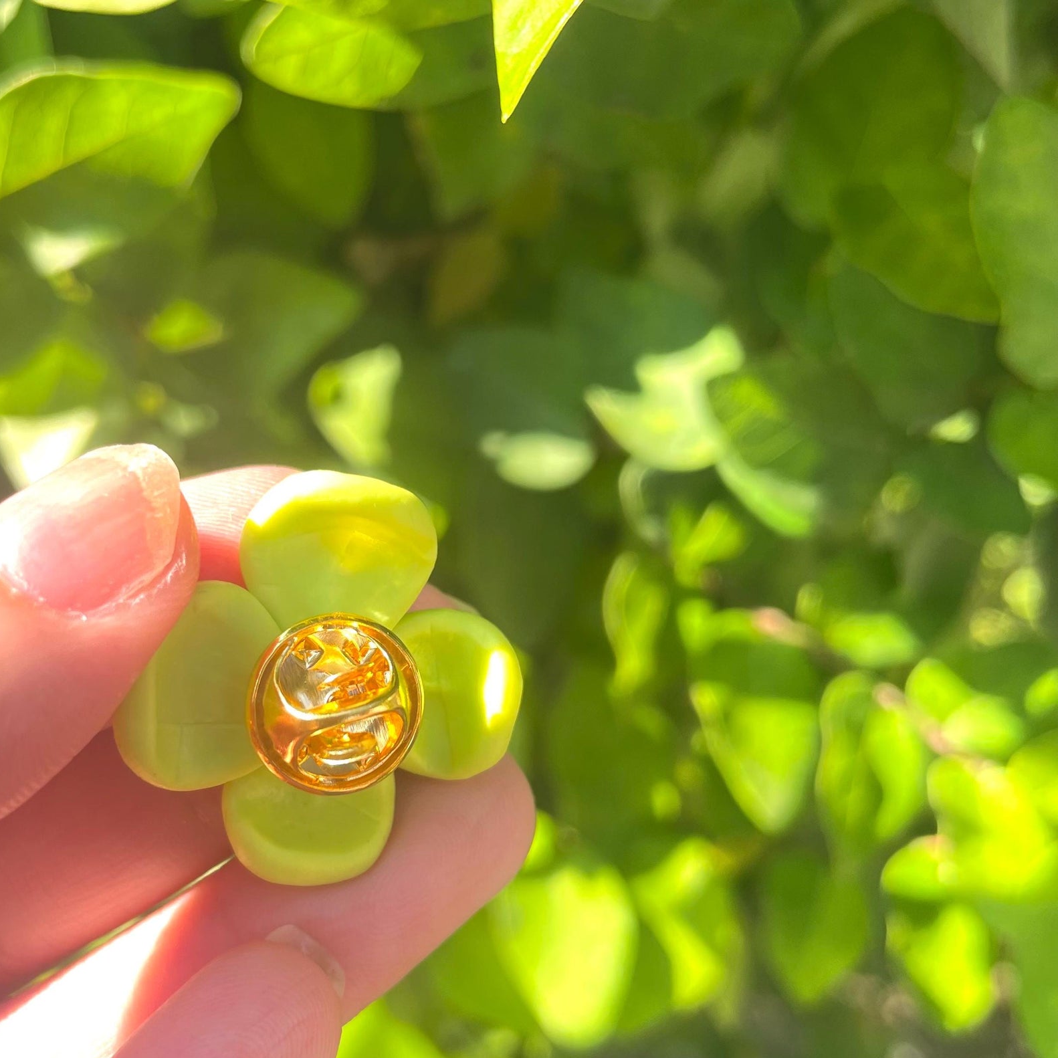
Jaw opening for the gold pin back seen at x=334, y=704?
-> 1.1 centimetres
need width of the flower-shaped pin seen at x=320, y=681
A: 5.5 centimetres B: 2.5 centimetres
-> B
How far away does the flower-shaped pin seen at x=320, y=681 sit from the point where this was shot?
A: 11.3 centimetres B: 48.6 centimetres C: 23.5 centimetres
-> A
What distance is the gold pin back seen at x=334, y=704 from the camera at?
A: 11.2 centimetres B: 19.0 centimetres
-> A
